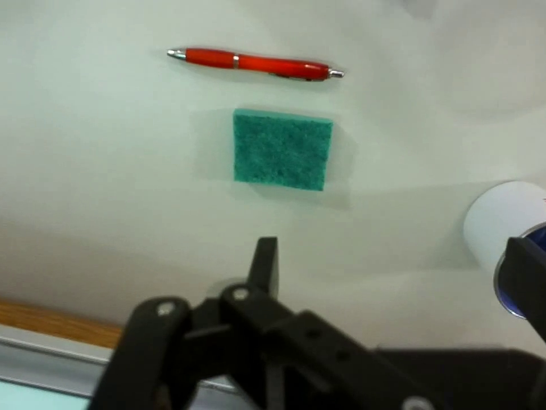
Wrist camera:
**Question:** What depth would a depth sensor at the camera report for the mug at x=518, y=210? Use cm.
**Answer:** about 32.4 cm

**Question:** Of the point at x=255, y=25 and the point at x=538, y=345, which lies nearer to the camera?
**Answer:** the point at x=255, y=25

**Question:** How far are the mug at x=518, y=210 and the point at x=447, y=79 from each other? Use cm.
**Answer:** about 12.2 cm

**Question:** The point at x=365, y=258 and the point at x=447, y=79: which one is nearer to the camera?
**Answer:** the point at x=447, y=79

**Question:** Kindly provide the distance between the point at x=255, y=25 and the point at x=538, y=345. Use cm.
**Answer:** about 45.3 cm

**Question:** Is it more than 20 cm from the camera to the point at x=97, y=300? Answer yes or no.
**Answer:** yes

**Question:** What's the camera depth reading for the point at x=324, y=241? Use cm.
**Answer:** about 40.3 cm

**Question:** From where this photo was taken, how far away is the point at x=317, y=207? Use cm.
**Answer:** about 38.8 cm

